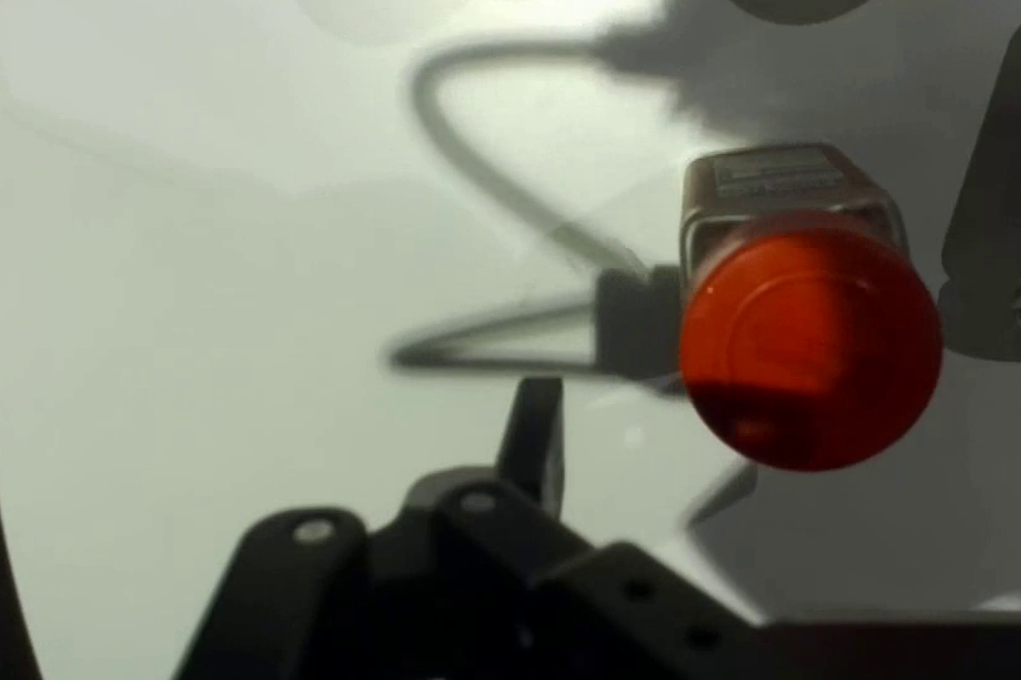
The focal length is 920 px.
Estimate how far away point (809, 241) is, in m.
0.152
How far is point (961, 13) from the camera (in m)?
0.240
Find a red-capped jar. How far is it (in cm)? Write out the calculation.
Position in the image: (811, 332)
Edge pixels: (687, 307), (935, 307)
Size in pixels = 935 - 687 = 248 px
Physical size ≈ 4.1 cm
Depth = focal length · physical size / size in pixels = 920 · 4.1 / 248 = 15.2 cm
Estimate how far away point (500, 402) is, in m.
0.282
